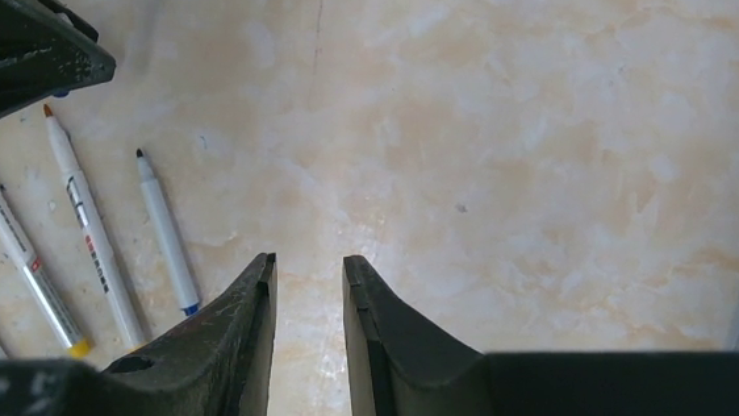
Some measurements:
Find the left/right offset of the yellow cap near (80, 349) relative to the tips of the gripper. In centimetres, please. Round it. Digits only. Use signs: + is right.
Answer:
-12
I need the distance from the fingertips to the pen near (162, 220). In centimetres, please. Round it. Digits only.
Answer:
13
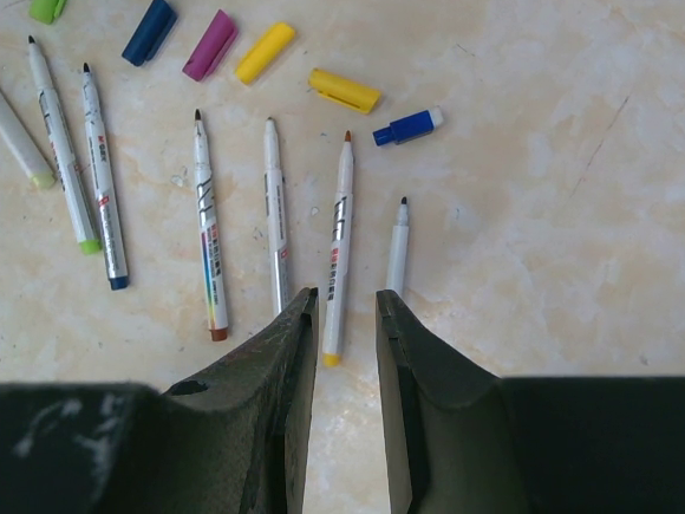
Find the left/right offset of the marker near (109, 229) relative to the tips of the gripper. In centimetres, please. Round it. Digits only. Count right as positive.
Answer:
-14
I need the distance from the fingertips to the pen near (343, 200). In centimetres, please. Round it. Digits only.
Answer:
12
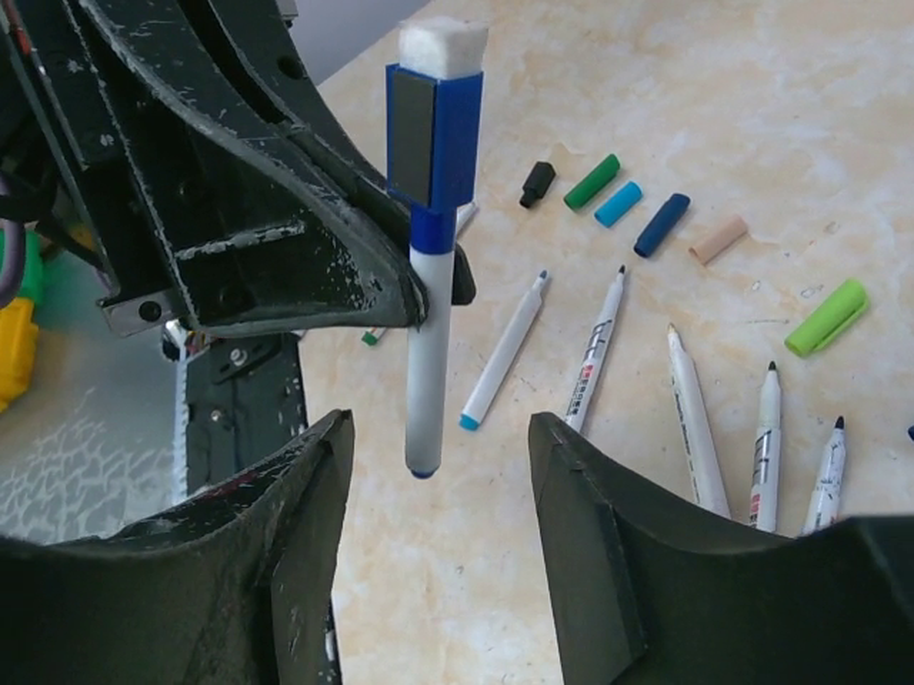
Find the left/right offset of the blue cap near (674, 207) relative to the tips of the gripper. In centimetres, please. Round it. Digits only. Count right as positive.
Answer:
13
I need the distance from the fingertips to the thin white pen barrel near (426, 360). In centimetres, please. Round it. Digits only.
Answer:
3
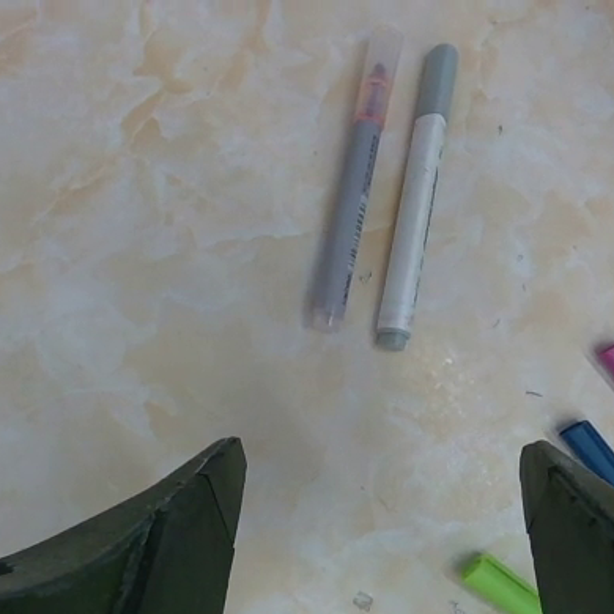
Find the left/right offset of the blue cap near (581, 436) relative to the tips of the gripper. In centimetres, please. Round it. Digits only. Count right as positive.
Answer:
8
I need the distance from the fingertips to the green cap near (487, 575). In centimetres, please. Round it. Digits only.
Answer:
10
